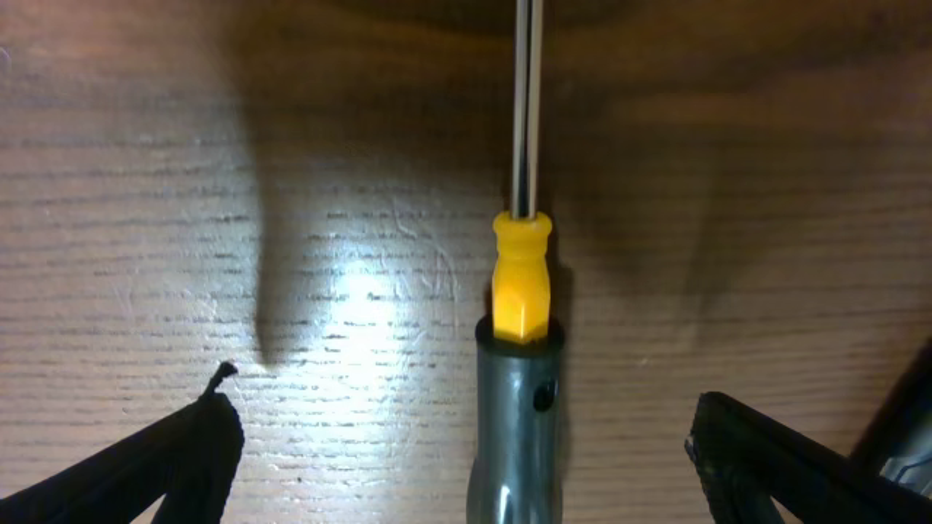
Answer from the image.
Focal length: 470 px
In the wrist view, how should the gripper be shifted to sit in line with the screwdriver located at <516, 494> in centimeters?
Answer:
Translate 1.2cm to the right and 1.8cm down.
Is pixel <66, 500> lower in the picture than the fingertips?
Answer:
Yes.
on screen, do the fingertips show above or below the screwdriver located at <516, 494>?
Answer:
In the camera image, the fingertips are above the screwdriver located at <516, 494>.
